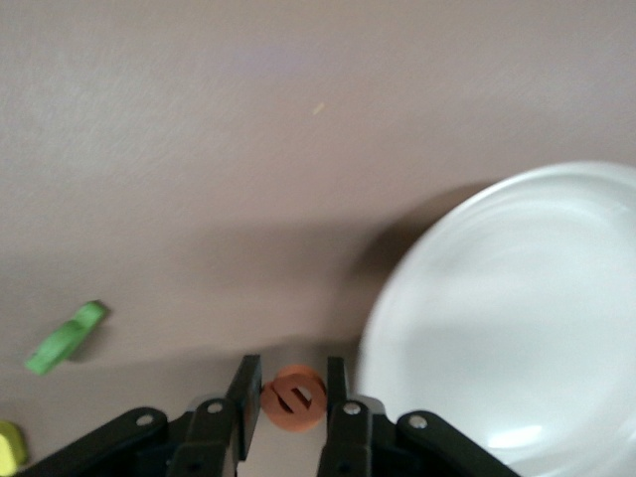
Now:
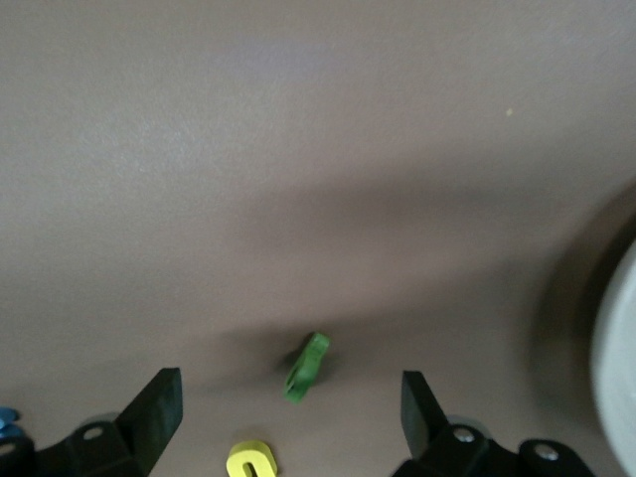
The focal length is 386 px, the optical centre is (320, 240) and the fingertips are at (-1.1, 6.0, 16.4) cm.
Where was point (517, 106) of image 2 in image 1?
[327, 102]
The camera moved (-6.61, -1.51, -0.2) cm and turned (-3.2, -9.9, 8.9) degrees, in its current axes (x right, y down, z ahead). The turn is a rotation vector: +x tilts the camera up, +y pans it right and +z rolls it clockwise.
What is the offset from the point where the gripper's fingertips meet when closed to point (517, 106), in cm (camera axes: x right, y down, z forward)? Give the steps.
Match in image 1: (327, 102)
Lens distortion: small
With the camera's turn undone = (327, 102) rotated by (3.2, 9.9, -8.9) degrees = (371, 70)
Parallax in x = 371 - 517 = -146 px
Pixels from centre = 371 - 320 = 51 px
Depth = (focal length * move right - pixels from centre * move ahead) / parallax = (386 * (-6.61) - 51 * (-0.2)) / (-146) = (-2551.46 - (-10.2)) / (-146) = -2541.26 / (-146) = 17.4 cm
Right of the camera = (x - centre x) * depth / focal length = (517 - 320) * 17.4 / 386 = 8.9 cm
Down from the camera = (y - centre y) * depth / focal length = (106 - 240) * 17.4 / 386 = -6.0 cm
Offset = (right, down, depth) - fingertips = (8.9, -6.0, 17.4) - (-1.1, 6.0, 16.4) = (10.0, -12.0, 1.0) cm
Between the fingers? no
